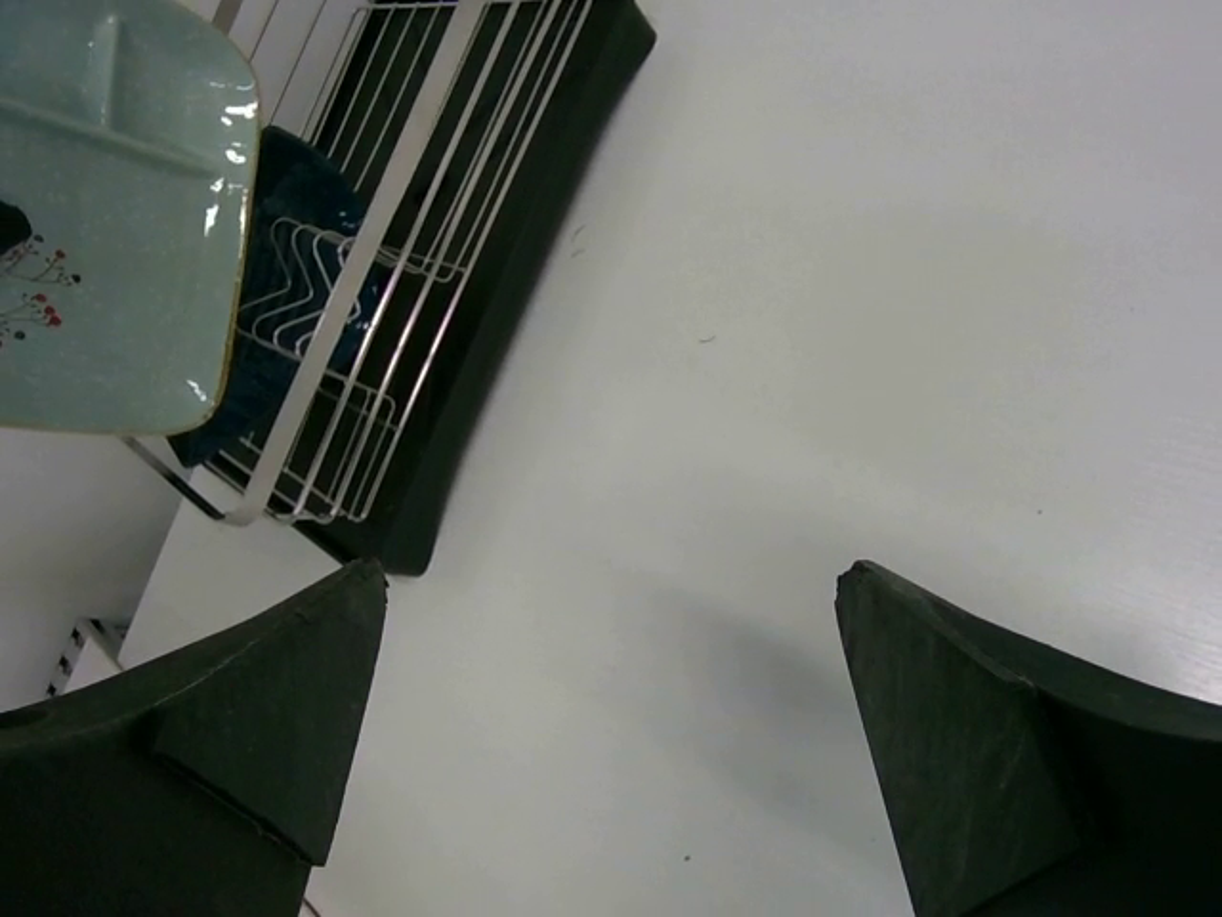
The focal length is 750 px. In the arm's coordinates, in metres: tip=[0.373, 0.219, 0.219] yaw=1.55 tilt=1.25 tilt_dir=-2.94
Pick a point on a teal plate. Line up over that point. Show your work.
Teal plate: at (128, 100)
Spot straight below the gripper: (898, 653)
Error right in the picture ~ -0.288 m
Error up in the picture ~ 0.271 m
Picture right, in the arm's axes = (cos(yaw), sin(yaw)) = (cos(1.55), sin(1.55)) = (0.021, 1.000)
Picture up, in the arm's axes = (-sin(yaw), cos(yaw)) = (-1.000, 0.021)
Move = error right * picture right + error up * picture up = -0.288 * (0.021, 1.000) + 0.271 * (-1.000, 0.021) = (-0.277, -0.282) m
Target = tip + move = (0.373, 0.219) + (-0.277, -0.282) = (0.096, -0.063) m
Distance to move = sqrt((-0.277)**2 + (-0.282)**2) = 0.395 m
Lined up already (within 0.02 m)? 0.395 >= 0.02, so no
